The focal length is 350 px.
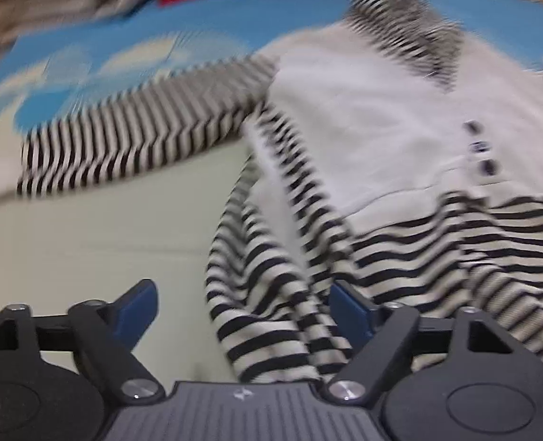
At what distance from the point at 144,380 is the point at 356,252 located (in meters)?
0.228

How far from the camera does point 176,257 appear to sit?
299 mm

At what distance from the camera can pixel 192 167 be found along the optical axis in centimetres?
37.5

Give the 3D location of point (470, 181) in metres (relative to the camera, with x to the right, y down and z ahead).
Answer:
(0.198, -0.036, 0.312)

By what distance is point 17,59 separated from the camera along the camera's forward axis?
2.198 feet

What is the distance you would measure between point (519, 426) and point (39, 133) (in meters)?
0.568

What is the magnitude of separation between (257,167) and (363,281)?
160mm

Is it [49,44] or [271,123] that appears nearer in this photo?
[271,123]

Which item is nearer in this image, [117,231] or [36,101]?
[117,231]

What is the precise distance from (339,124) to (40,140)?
0.407 m

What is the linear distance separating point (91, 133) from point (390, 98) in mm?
388

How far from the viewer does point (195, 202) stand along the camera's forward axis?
341mm

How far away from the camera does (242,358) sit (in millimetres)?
189

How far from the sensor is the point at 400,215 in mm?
288

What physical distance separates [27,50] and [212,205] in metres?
0.808

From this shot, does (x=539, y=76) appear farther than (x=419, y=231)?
Yes

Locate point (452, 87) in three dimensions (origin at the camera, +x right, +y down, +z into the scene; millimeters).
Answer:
(264, -187, 441)

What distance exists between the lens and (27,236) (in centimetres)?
32.6

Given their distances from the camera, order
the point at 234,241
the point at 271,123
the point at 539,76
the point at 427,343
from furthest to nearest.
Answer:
the point at 539,76 > the point at 271,123 > the point at 234,241 > the point at 427,343

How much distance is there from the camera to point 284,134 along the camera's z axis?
368mm

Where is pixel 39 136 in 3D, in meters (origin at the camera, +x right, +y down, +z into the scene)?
(-0.335, -0.119, 0.427)

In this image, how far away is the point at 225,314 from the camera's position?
203 mm

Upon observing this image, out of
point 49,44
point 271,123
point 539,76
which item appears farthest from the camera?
point 49,44
